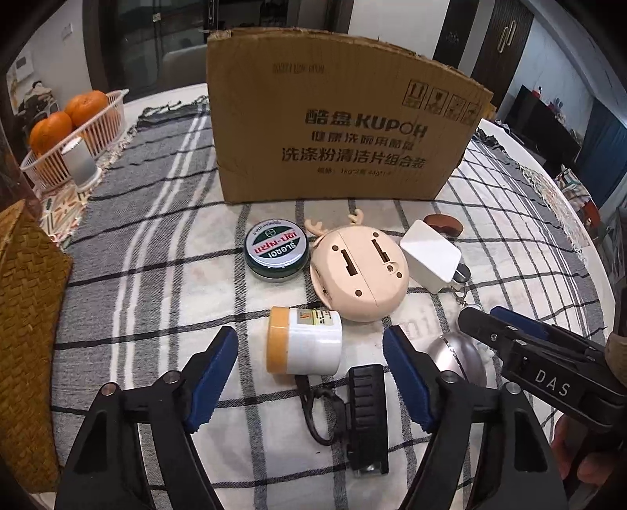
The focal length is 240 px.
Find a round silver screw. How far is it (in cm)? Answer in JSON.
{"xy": [169, 377], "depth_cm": 6.8}
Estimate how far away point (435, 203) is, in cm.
25.2
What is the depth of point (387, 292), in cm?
14.8
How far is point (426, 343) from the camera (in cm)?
16.4
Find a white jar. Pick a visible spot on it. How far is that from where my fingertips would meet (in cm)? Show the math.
Where the fingertips would meet: at (310, 329), depth ≈ 13.1 cm
White jar: at (304, 340), depth ≈ 12.0 cm
Forward = object depth - fingertip depth = 12.0 - 13.1 = -1.1 cm
Right of the fingertips ≈ -0.3 cm
Down from the fingertips ≈ 0.3 cm
Total distance = √(forward² + right² + down²) = √((-1.1)² + (-0.3)² + 0.3²) = 1.2 cm
